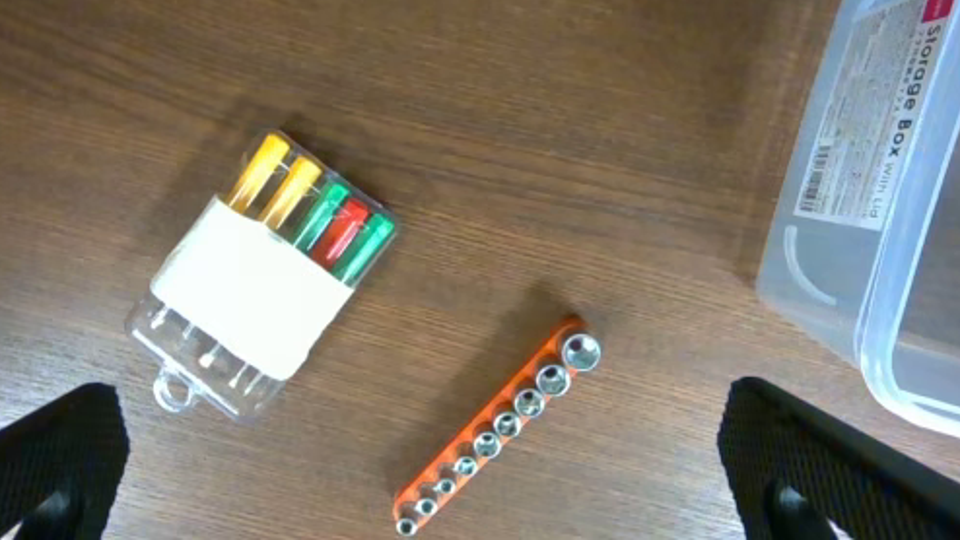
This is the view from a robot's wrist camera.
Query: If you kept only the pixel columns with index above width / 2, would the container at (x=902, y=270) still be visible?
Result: Yes.
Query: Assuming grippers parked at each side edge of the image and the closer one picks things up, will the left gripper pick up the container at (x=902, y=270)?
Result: No.
